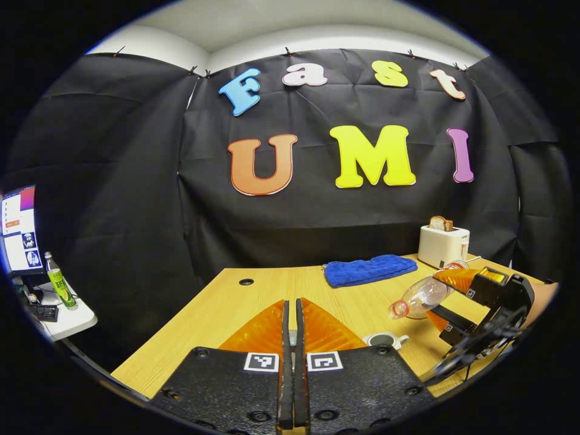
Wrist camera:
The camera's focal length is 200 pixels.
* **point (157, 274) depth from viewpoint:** 62.0 cm
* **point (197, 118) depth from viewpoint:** 77.8 cm
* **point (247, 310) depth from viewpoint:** 43.4 cm
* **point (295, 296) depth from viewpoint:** 50.7 cm
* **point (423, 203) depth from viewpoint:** 65.1 cm
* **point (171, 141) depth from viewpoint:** 70.8 cm
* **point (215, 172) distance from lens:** 76.5 cm
